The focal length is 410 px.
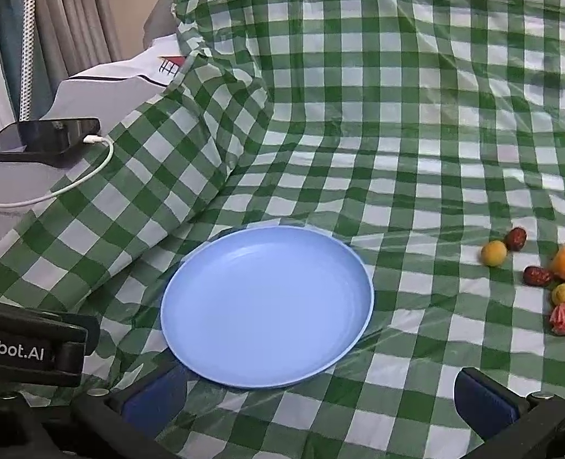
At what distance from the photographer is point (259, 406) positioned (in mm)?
314

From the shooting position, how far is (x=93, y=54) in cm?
93.0

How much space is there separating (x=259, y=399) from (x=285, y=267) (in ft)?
0.491

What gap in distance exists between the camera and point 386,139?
2.041 feet

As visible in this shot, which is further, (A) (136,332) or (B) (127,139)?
(B) (127,139)

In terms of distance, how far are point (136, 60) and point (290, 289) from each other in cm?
42.5

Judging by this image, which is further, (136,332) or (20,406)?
(136,332)

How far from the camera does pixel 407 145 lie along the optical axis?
606 mm

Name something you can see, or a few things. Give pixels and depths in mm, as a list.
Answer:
- light blue plate [192, 322]: 384 mm

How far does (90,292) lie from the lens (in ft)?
1.133

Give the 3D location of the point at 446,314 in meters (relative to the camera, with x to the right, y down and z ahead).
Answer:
(0.153, 0.078, 0.360)

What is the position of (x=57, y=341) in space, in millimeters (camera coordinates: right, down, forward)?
(-81, 37, 127)

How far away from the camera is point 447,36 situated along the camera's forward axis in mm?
569

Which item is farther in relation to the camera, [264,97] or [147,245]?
[264,97]

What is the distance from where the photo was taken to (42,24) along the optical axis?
2.391ft

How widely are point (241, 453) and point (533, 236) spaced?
15.58 inches

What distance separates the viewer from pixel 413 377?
31.7 centimetres

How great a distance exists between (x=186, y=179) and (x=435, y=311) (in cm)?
33.4
